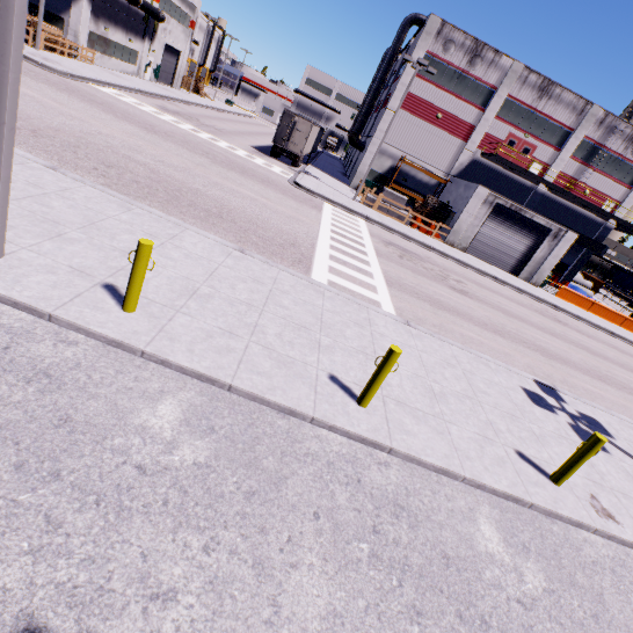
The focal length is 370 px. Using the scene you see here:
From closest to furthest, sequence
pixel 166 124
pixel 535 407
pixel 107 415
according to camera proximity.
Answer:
pixel 107 415
pixel 535 407
pixel 166 124

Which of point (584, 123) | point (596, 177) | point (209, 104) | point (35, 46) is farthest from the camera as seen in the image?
point (209, 104)

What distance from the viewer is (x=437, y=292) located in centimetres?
1613

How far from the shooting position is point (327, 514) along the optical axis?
4455 mm

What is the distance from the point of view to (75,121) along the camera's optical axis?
1467 cm

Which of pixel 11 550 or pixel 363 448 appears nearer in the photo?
pixel 11 550

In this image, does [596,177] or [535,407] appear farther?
[596,177]

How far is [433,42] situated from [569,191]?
680 inches

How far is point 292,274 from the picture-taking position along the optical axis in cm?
989

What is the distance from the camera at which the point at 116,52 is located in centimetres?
3574

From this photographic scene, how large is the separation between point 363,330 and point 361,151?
35.2 m

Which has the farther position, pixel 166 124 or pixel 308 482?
pixel 166 124

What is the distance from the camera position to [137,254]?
5.25 meters

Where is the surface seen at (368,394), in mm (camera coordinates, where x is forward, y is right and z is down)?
(6135, 842, 1266)

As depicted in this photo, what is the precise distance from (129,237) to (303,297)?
403 cm

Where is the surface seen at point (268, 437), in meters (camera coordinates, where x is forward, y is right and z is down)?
(5.03, -0.64, 1.61)

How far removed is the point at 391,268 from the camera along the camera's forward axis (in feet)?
53.4

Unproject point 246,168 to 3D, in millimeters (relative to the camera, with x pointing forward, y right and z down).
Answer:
(21889, -4220, -8923)

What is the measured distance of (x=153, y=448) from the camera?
4183mm

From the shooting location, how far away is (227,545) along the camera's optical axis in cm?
368

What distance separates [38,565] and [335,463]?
3284 mm

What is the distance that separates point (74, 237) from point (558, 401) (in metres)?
12.3

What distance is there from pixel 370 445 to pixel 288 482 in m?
1.65
